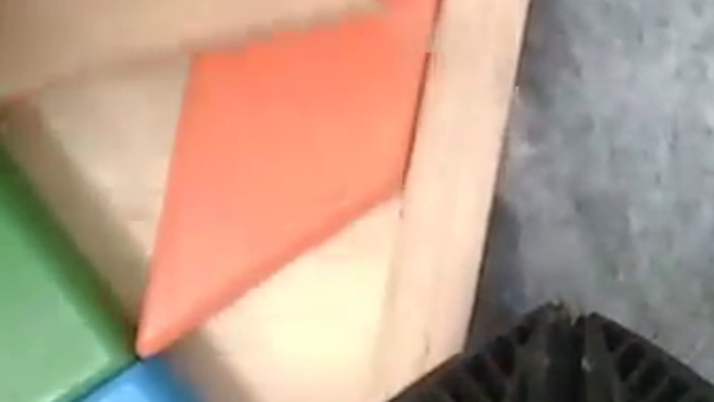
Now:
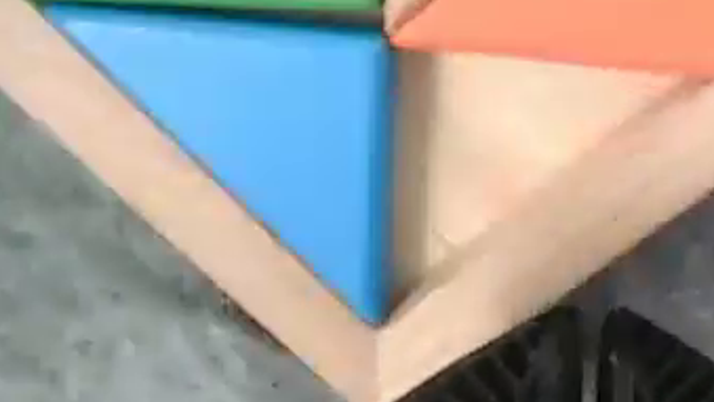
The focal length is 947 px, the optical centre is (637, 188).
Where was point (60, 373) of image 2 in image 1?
out of view
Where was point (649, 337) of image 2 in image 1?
on the gripper
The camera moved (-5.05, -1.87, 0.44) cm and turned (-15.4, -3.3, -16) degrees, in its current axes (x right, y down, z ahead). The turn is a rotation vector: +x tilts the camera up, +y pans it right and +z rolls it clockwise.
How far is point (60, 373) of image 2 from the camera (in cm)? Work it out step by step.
Same point in image 1: out of view, so can't triangulate
Depth by eye ≈ 12.1 cm
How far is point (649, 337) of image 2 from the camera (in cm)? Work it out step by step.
Same point in image 1: it moves with the camera, so can't triangulate
Depth by eye ≈ 11.5 cm
